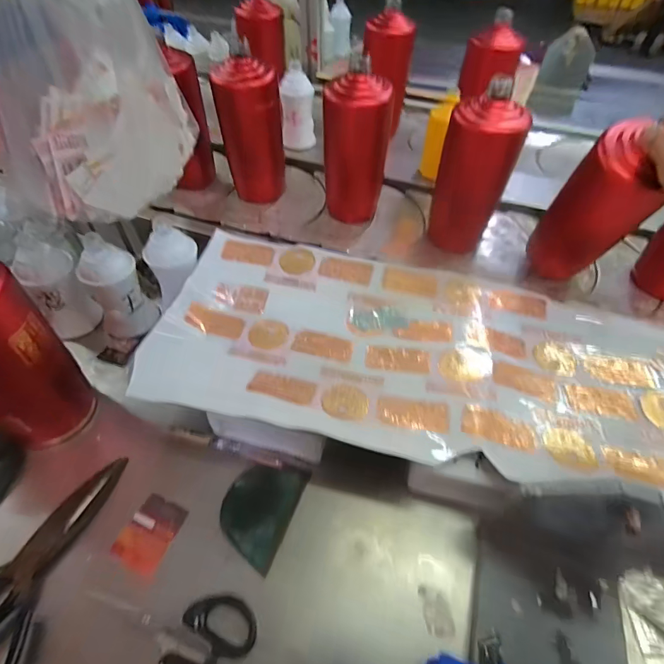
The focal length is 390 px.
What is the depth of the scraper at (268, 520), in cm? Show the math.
Edge pixels: (306, 471), (260, 574)
Actual span ≈ 9.5 cm
Span in the image = √((306 - 260)² + (574 - 471)²) = 113 px
Depth = focal length × actual span / span in the image = 390 × 9.5 / 113 = 32.8 cm
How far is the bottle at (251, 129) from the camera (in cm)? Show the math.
Edge pixels: (236, 54), (269, 204)
Actual span ≈ 21.4 cm
Span in the image = √((269 - 236)² + (204 - 54)²) = 154 px
Depth = focal length × actual span / span in the image = 390 × 21.4 / 154 = 54.2 cm
